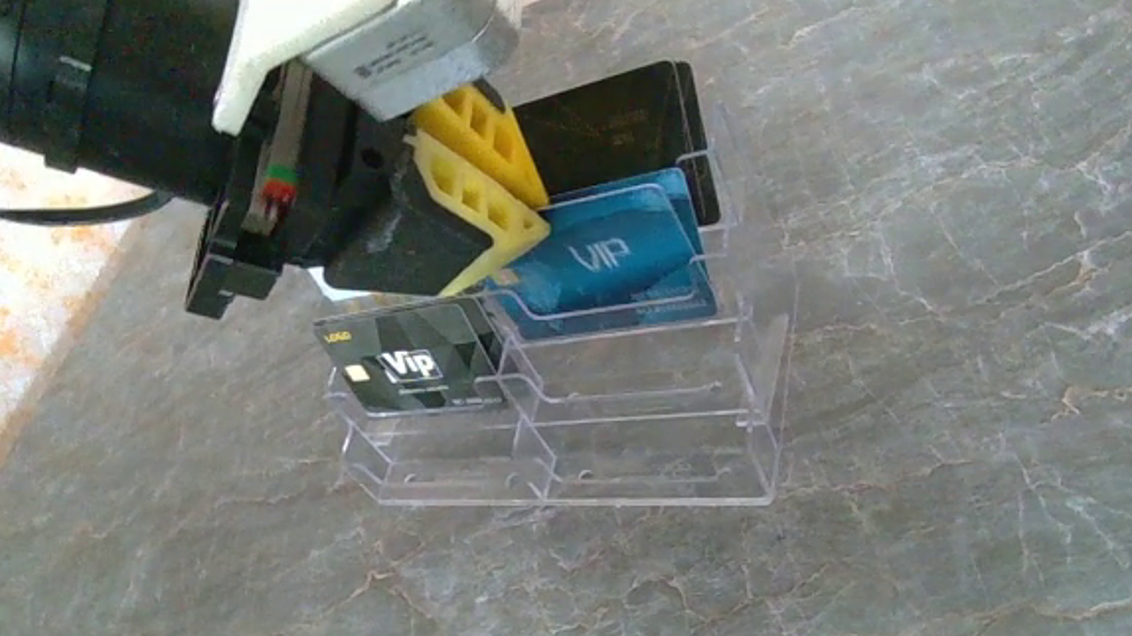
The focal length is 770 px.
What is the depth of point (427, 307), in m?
0.316
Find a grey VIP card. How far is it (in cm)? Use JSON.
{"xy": [425, 356], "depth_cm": 33.2}
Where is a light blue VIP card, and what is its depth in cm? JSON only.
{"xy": [623, 245], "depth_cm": 27.6}
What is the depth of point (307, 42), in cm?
15.4
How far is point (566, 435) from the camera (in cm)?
34.4
